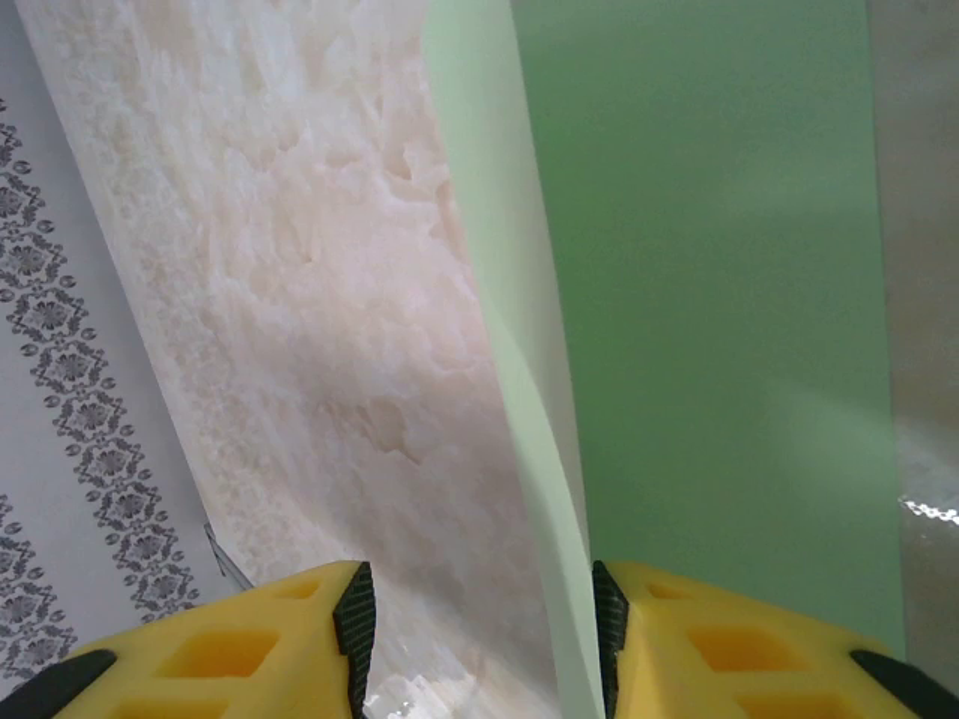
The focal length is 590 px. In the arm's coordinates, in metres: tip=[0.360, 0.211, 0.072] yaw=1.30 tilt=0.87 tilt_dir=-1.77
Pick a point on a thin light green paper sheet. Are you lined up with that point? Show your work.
Thin light green paper sheet: pixel (471, 51)
Going straight down, the gripper lands at: (695, 442)
Offset right in the picture ≈ -0.073 m
Offset up in the picture ≈ 0.074 m
Picture right, in the arm's axes = (cos(yaw), sin(yaw)) = (cos(1.30), sin(1.30)) = (0.267, 0.964)
Picture up, in the arm's axes = (-sin(yaw), cos(yaw)) = (-0.964, 0.267)
Move = offset right × picture right + offset up × picture up = -0.073 × (0.267, 0.964) + 0.074 × (-0.964, 0.267) = (-0.091, -0.051) m
Goal = tip + move = (0.360, 0.211) + (-0.091, -0.051) = (0.269, 0.160) m
Length of the move = √((-0.091)² + (-0.051)²) = 0.104 m
Lined up (within 0.02 m)? 0.104 ≥ 0.02, so no
